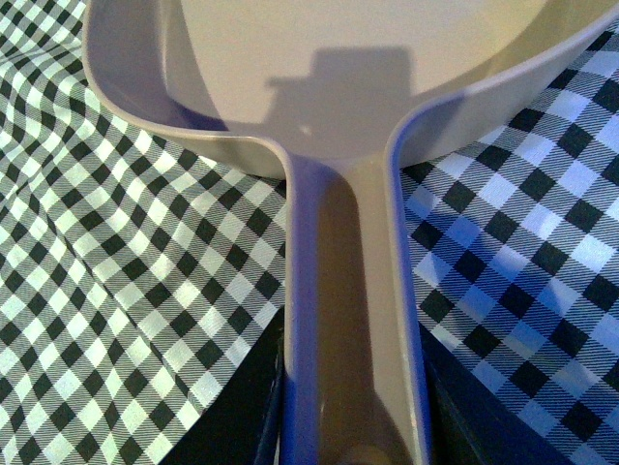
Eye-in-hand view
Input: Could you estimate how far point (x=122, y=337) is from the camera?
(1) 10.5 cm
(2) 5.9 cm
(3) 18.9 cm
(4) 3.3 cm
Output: 3
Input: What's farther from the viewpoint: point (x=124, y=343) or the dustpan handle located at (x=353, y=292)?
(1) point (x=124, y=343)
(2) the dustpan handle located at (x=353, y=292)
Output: 1
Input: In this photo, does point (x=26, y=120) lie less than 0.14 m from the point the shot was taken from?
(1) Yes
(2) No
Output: 2
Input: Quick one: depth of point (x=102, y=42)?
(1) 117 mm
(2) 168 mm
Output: 2
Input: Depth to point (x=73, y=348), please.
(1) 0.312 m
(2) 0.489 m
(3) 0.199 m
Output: 3
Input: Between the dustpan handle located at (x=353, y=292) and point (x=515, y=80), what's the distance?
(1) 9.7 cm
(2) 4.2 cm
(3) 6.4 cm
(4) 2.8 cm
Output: 3
